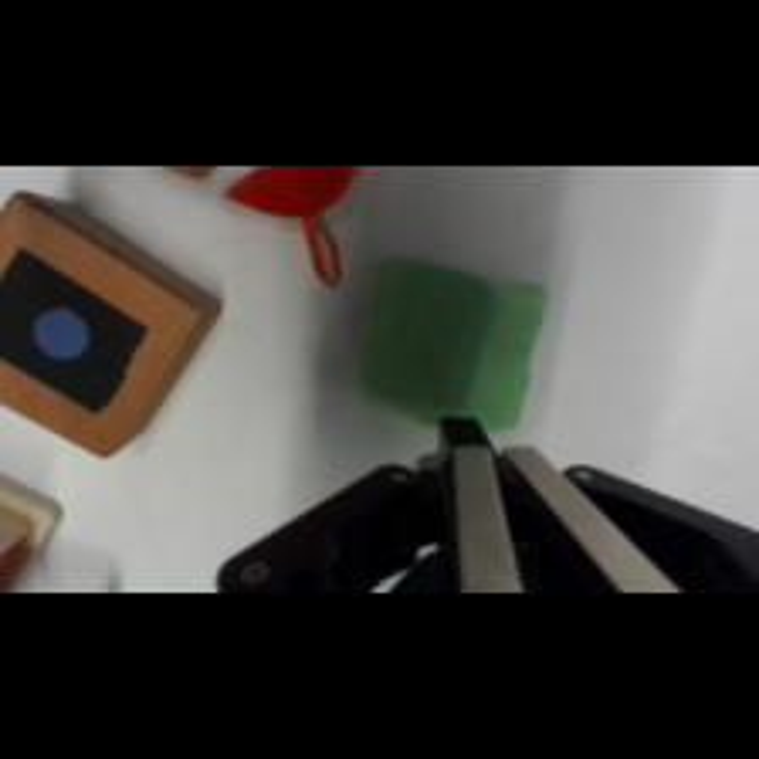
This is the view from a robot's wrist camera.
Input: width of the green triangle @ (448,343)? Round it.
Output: 0.09 m wide.
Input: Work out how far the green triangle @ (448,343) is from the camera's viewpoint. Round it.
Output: Approximately 0.19 m.
